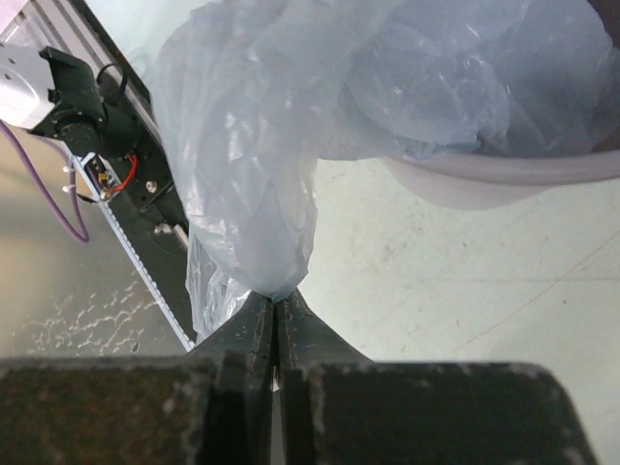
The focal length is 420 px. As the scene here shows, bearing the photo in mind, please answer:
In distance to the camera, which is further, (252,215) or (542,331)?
(542,331)

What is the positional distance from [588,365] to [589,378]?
0.01 m

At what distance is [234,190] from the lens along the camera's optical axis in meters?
0.12

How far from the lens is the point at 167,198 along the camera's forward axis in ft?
1.66

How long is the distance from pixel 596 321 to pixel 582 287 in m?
0.03

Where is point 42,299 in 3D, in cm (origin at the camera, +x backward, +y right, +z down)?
(-54.8, -37.2, 9.3)

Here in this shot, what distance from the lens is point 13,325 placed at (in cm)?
55.8

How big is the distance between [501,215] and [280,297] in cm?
35.0

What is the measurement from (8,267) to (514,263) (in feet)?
2.14

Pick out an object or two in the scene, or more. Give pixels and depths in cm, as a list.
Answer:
- bag (260, 155): 12.2 cm

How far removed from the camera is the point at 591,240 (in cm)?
38.8

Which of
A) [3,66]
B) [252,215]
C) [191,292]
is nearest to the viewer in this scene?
[252,215]

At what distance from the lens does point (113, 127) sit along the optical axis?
0.47 meters

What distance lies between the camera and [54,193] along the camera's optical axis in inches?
22.03

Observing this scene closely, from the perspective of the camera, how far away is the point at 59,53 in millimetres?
406

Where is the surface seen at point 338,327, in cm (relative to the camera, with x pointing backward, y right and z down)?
(-44.1, 2.9, 10.0)

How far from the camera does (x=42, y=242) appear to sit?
55.7 centimetres

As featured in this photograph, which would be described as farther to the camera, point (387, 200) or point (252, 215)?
point (387, 200)
